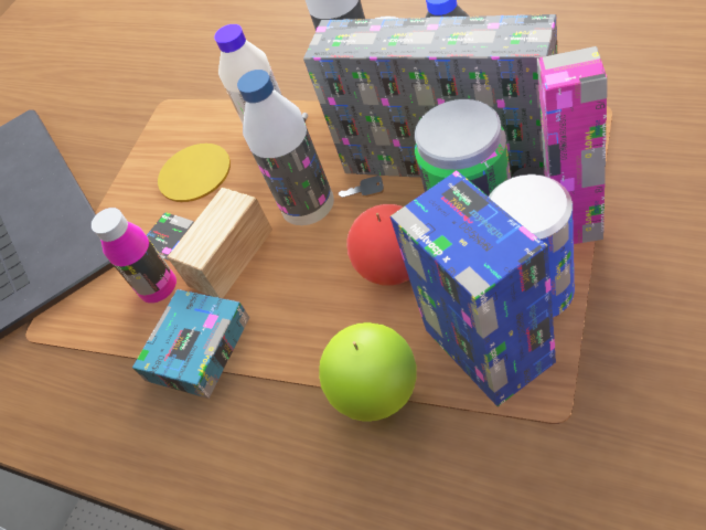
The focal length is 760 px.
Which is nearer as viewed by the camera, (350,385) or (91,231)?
(350,385)

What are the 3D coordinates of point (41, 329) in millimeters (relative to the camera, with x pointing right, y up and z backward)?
(-326, -68, -800)

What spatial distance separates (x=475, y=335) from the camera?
21.66 inches

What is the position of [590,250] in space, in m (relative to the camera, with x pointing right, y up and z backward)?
(0.216, 0.014, -0.694)

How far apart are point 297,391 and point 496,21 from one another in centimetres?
37.1

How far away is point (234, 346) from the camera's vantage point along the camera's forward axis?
28.49 inches

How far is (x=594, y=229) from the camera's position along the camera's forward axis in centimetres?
68.4

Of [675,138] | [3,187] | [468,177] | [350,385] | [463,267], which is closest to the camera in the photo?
[463,267]

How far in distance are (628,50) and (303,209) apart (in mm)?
399

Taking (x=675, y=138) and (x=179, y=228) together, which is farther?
(x=179, y=228)

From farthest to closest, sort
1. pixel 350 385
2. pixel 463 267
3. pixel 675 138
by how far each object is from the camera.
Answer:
pixel 675 138
pixel 350 385
pixel 463 267

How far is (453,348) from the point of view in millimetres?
633

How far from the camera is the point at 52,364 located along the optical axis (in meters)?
0.772

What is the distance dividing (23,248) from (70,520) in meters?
0.903

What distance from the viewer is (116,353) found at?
75.6 cm

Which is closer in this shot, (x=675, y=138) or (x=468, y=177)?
(x=468, y=177)

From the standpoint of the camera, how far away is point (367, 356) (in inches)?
23.56

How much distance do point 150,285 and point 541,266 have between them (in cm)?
40.9

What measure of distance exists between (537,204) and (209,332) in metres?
0.320

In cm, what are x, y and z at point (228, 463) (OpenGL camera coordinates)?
(-10.7, -17.1, -65.8)

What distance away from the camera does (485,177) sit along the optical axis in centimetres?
64.9

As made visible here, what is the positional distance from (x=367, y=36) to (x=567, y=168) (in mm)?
221

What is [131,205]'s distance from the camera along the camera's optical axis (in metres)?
0.880
